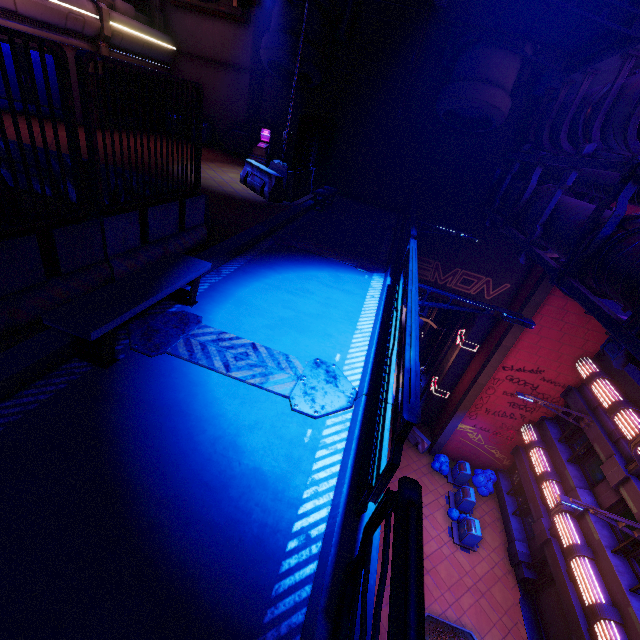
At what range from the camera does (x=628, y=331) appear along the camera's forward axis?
15.2 ft

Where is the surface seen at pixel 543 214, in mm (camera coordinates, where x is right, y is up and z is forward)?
(5888, 2779, 8430)

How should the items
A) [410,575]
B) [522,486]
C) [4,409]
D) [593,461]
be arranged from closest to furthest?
[410,575], [4,409], [593,461], [522,486]

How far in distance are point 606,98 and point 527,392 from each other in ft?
43.7

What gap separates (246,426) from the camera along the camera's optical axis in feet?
11.3

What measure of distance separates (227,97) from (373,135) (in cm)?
922

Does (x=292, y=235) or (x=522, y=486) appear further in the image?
(x=522, y=486)

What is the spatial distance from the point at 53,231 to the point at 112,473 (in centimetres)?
291

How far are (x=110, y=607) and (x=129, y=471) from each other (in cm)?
95

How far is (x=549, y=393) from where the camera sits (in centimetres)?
1620

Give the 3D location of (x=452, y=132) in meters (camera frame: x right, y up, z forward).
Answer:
(5.87, 8.31, 14.19)

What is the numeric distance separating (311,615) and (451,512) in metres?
18.0

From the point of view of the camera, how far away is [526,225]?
10195 mm

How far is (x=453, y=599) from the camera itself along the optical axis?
1375cm

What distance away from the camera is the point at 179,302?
5039mm

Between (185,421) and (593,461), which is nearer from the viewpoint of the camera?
(185,421)

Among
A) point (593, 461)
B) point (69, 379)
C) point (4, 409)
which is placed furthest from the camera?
point (593, 461)

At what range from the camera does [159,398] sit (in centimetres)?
347

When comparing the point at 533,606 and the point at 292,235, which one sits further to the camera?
the point at 533,606

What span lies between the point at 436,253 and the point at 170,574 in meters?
16.5

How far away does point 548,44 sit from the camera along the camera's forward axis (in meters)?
9.25

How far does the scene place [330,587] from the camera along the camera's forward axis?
2.29m

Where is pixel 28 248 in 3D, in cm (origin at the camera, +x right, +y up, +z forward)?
(-324, 80, 356)
